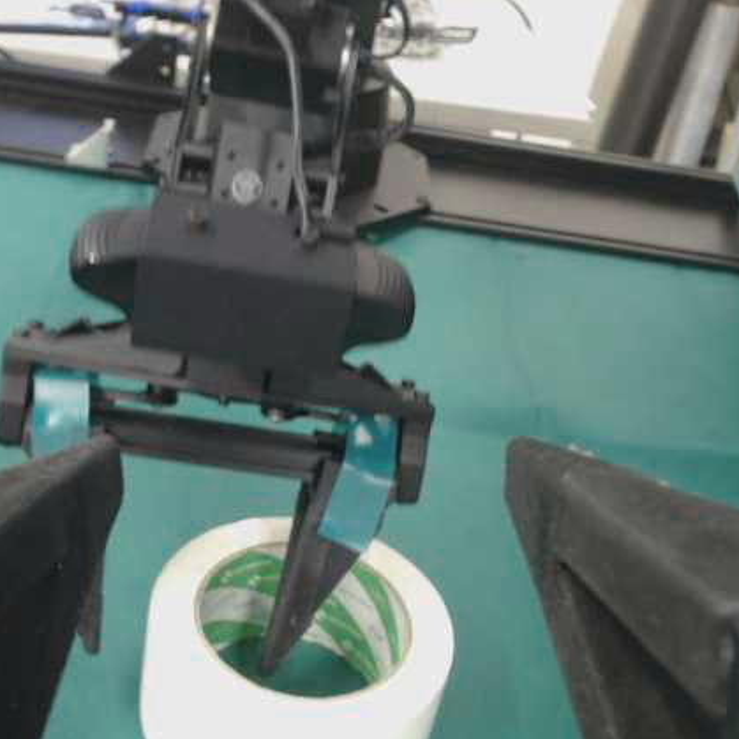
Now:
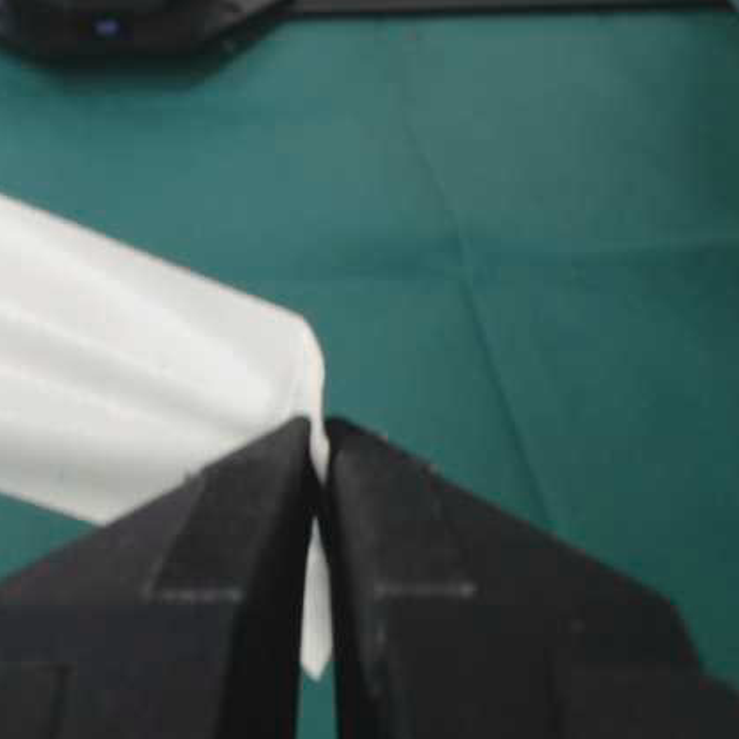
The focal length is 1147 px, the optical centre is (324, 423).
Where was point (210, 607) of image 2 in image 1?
on the gripper
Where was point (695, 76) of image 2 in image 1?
out of view
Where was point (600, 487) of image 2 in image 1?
hidden
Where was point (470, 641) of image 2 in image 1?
on the gripper
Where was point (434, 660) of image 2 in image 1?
on the gripper
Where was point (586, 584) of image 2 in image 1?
on the gripper
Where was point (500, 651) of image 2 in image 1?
on the gripper
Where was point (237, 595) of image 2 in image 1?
on the gripper
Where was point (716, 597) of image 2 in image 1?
out of view
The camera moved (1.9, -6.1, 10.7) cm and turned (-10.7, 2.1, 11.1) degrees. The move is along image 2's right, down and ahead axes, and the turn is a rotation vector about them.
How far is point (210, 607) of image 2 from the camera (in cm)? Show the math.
Same point in image 1: it moves with the camera, so can't triangulate
Depth ≈ 9.2 cm
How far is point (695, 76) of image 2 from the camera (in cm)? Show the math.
Same point in image 1: out of view, so can't triangulate
Depth ≈ 61.3 cm
